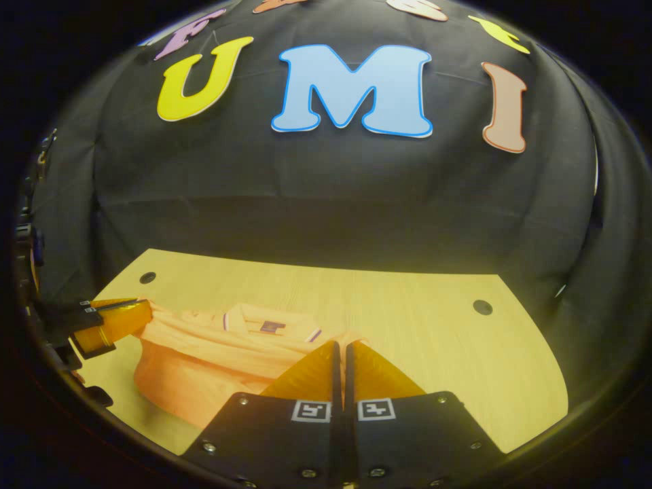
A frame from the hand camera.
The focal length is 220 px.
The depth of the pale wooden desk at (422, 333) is 34 centimeters.
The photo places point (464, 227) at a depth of 45 centimeters.
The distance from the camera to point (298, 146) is 42 centimeters.
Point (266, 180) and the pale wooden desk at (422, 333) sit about 49 centimeters from each other.
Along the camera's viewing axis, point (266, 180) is 47 centimeters out.
